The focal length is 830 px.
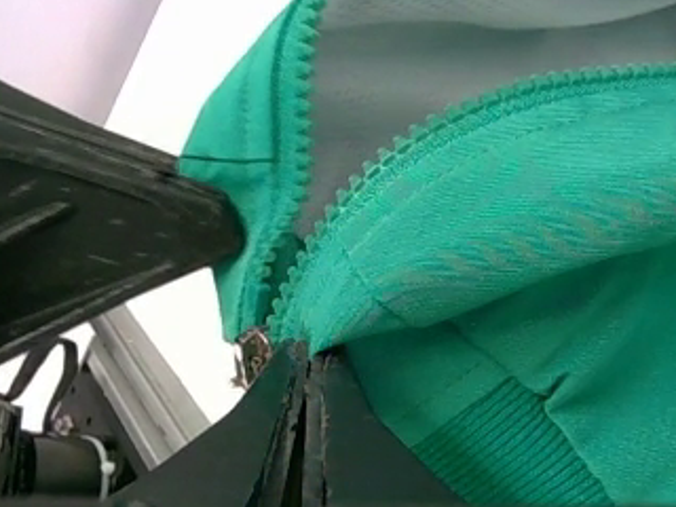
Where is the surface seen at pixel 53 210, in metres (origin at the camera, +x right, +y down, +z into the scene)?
(-0.059, -0.009, 0.173)

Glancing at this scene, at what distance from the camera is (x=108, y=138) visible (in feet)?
0.596

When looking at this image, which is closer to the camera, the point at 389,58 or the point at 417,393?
the point at 417,393

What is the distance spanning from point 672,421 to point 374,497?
9.5 centimetres

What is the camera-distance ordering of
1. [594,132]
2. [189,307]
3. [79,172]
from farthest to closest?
1. [189,307]
2. [79,172]
3. [594,132]

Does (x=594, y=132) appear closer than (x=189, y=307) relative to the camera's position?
Yes

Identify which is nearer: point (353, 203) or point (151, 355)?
point (353, 203)

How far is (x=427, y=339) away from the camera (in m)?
0.151

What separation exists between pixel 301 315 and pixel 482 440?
0.040m

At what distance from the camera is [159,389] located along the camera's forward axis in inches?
20.83

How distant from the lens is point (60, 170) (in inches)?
6.67

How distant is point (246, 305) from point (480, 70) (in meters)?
0.082

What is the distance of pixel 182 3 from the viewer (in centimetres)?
66.9

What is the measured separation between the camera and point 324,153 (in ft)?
0.559

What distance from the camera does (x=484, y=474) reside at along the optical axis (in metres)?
0.150

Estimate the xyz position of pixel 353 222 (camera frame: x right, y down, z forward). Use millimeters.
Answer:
(3, -5, 147)

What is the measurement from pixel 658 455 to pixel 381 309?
6.2 centimetres

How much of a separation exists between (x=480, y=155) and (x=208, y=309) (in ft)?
1.275

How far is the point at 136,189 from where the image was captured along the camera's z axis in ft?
0.557

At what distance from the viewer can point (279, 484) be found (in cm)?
8.4

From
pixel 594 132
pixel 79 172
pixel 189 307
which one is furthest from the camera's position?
pixel 189 307

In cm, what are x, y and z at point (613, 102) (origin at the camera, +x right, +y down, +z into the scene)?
(4.9, -2.7, 14.7)

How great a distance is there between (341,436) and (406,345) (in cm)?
5.3
